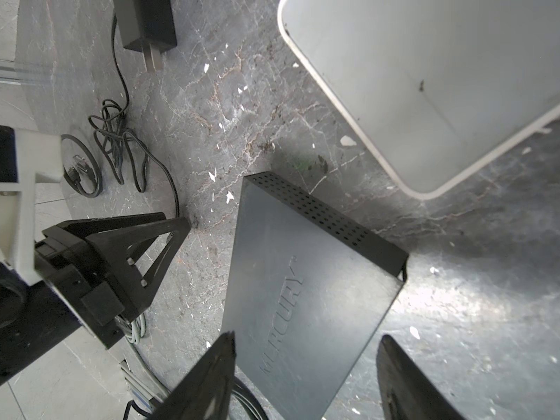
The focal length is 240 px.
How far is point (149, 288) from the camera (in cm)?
20.1
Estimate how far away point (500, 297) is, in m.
0.10
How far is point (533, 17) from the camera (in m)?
0.06
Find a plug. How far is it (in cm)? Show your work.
Position in the image: (146, 27)
Endpoints: (120, 38), (174, 29)
Span in the image = √((174 − 120)² + (38 − 29)²) = 55 px
True span ≈ 4.0 cm
Distance = focal length × true span / span in the image = 240 × 4.0 / 55 = 17.5 cm
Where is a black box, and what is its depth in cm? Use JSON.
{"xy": [314, 285], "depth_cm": 13.1}
